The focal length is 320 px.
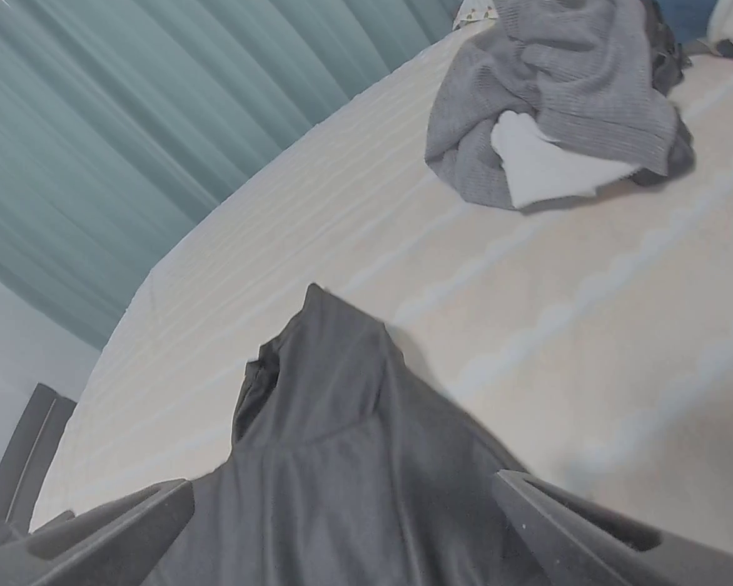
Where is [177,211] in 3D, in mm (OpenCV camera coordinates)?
(-918, -420, 1423)

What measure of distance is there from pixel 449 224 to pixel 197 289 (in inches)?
21.57

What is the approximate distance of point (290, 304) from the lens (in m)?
0.360

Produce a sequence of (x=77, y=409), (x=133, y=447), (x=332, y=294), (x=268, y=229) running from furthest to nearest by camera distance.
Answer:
(x=77, y=409) > (x=268, y=229) > (x=133, y=447) > (x=332, y=294)

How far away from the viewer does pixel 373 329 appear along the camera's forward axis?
23.0 cm

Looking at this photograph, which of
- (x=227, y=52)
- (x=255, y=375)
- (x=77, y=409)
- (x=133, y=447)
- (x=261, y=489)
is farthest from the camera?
(x=227, y=52)

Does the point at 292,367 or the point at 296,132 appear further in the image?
the point at 296,132

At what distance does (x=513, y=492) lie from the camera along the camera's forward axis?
7.8 centimetres

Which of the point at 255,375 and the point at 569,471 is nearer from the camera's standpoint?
the point at 569,471

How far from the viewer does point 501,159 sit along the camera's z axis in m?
0.264

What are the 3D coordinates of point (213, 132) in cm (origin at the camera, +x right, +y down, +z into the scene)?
(-64.4, -70.9, 124.0)

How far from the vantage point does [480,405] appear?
173mm

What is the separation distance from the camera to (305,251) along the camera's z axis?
1.408ft

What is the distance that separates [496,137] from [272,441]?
1.032ft

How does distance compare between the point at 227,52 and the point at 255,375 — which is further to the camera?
the point at 227,52

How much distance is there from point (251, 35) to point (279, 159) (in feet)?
1.874

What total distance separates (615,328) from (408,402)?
0.404 ft

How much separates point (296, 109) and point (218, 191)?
52.1cm

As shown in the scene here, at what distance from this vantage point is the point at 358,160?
1.808 ft

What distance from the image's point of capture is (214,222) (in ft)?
3.443

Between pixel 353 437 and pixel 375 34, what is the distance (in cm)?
143.6

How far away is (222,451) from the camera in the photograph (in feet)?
0.865

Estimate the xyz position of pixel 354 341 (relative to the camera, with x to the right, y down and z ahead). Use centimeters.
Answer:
(-0.9, 3.6, 24.2)
